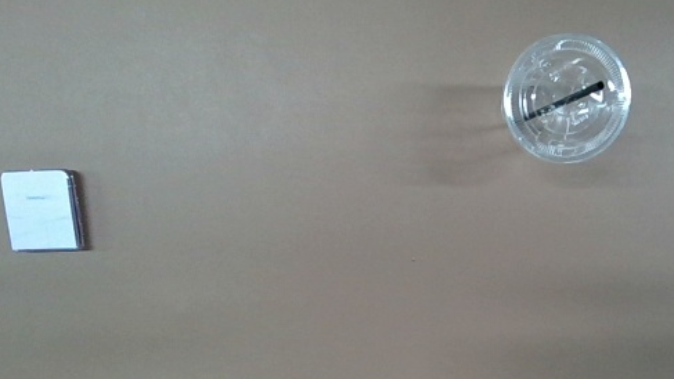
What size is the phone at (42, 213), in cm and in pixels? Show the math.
Physical span ≈ 8.5 cm
Edges: (38, 171), (47, 251)
Span in the image = sqrt((47 - 38)^2 + (251 - 171)^2) = 81 px
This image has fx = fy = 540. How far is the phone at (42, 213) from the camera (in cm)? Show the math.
Depth = focal length * physical span / span in the image = 540 * 8.5 / 81 = 56.7 cm
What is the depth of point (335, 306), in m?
0.59
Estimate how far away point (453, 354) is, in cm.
59.4
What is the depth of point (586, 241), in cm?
57.1
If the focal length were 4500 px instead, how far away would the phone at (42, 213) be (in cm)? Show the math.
Depth = focal length * physical span / span in the image = 4500 * 8.5 / 81 = 472.2 cm
